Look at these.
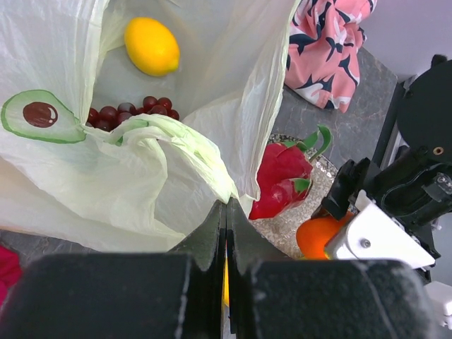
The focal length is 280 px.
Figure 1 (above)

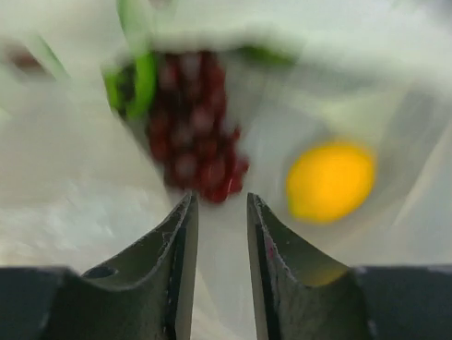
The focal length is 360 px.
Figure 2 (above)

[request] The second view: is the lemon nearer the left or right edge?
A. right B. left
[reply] A
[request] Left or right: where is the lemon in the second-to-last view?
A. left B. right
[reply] A
